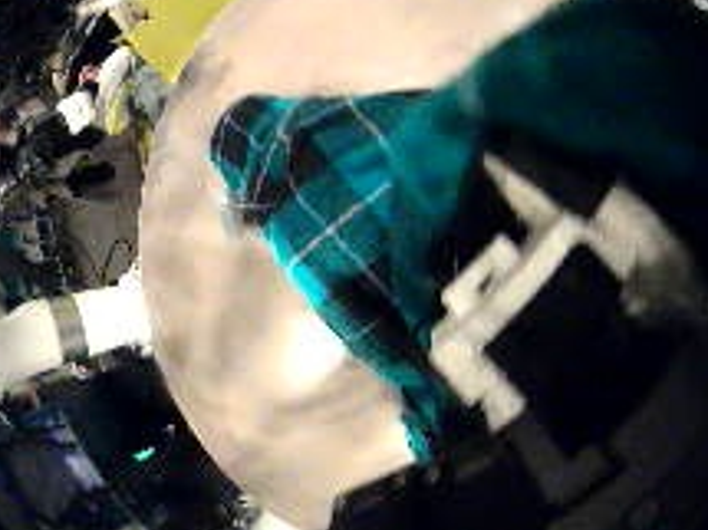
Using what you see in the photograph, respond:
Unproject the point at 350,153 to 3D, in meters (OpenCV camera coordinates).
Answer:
(-0.001, -0.046, 0.096)

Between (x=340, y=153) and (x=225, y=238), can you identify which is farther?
(x=225, y=238)

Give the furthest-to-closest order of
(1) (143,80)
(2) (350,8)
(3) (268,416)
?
(1) (143,80)
(3) (268,416)
(2) (350,8)

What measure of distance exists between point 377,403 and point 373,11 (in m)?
0.302

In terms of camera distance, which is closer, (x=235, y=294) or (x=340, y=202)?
(x=340, y=202)

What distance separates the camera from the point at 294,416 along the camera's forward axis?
7.89 inches

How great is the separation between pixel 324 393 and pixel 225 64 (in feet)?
1.018

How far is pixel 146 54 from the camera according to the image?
0.405m

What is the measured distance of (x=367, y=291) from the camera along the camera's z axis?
11.6 centimetres

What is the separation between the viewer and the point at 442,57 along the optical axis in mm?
126

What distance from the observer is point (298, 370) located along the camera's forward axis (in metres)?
0.191

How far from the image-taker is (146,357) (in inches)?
14.12

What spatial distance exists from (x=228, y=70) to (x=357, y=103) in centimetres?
18.4

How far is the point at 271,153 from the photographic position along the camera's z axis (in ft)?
0.348

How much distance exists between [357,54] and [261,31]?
10.9 cm

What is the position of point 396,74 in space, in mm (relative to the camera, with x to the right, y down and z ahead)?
(30, -127, 136)

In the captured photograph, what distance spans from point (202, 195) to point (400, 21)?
0.722 ft

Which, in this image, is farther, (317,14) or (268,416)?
(268,416)

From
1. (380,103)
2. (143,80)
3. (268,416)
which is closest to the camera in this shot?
(380,103)

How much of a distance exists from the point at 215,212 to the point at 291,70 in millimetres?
135

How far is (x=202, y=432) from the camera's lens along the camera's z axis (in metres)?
0.253

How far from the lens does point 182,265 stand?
8.41 inches

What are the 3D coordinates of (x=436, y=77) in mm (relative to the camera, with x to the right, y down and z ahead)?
(56, -121, 130)
